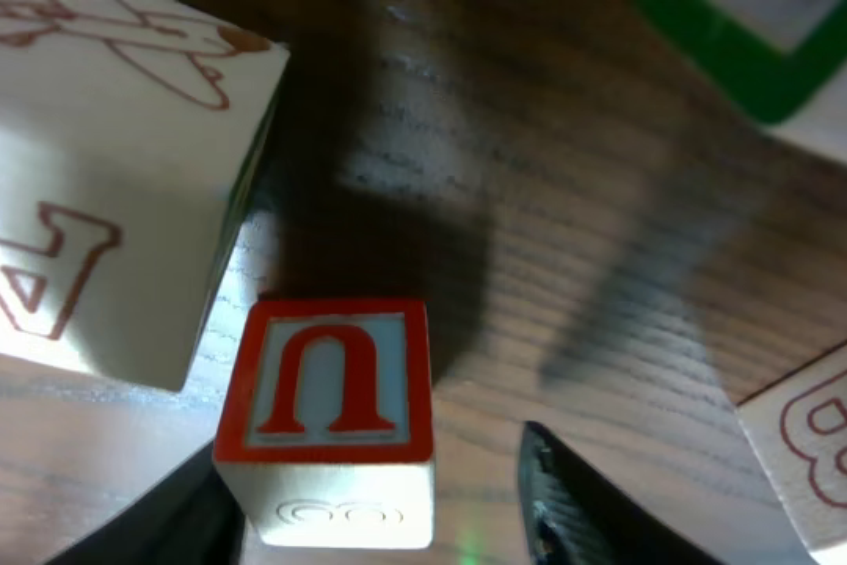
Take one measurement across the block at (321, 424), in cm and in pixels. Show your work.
Real span ≈ 2.9 cm
Endpoints: (220, 424), (432, 424)
Span in the image = 432 - 220 = 212 px
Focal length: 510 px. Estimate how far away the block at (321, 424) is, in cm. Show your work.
Distance from the camera = focal length · real span / span in the image = 510 · 2.9 / 212 = 7.0 cm
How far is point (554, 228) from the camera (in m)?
0.07
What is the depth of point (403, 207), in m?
0.07
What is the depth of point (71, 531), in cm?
17.4
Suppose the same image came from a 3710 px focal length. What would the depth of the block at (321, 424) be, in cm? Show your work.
Distance from the camera = focal length · real span / span in the image = 3710 · 2.9 / 212 = 50.8 cm
